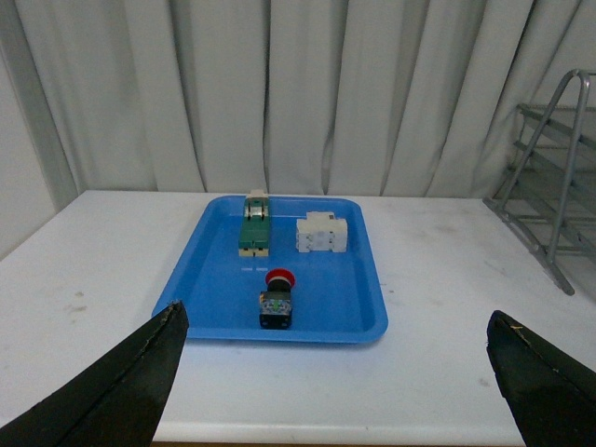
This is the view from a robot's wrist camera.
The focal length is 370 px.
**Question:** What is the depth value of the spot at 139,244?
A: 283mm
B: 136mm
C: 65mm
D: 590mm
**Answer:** D

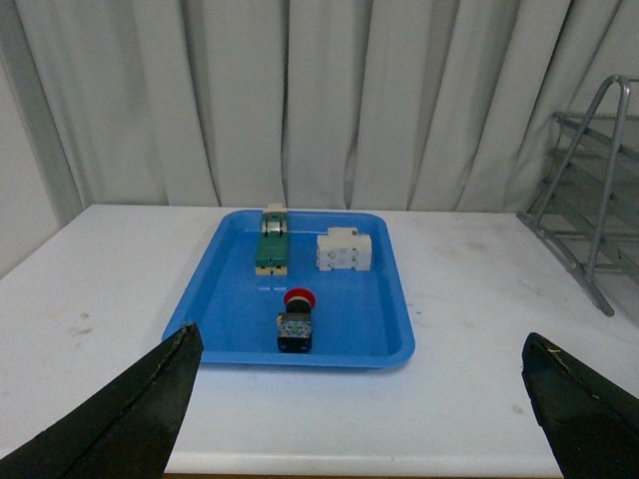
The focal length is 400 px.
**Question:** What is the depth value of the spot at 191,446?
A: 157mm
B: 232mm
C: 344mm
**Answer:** C

